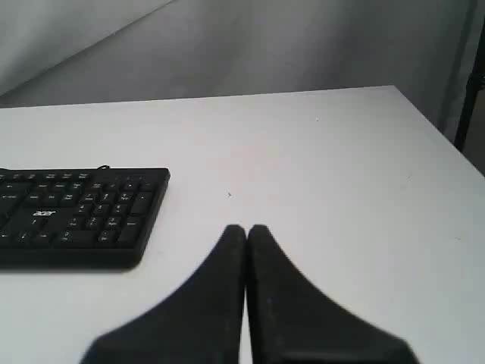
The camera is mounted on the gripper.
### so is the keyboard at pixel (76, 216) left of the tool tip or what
yes

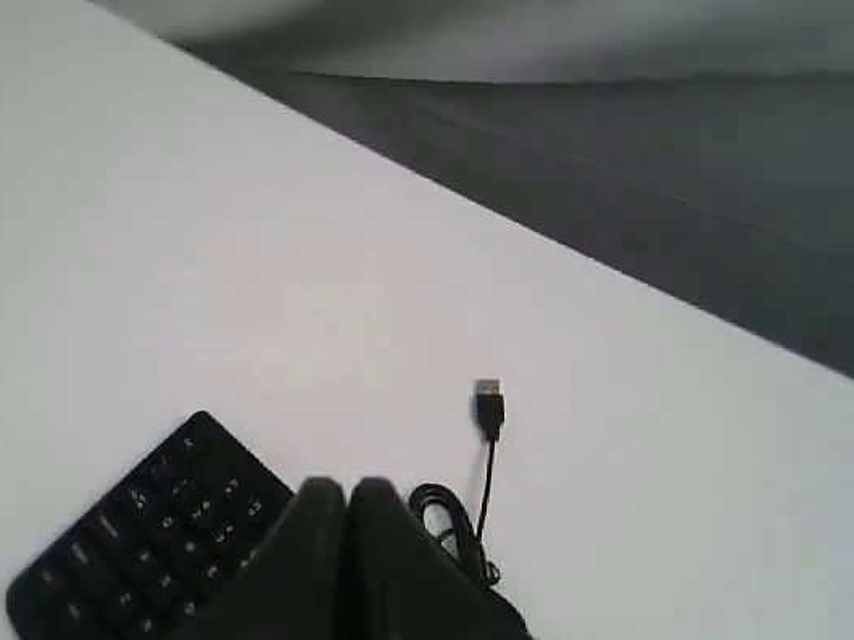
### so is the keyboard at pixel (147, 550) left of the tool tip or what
yes

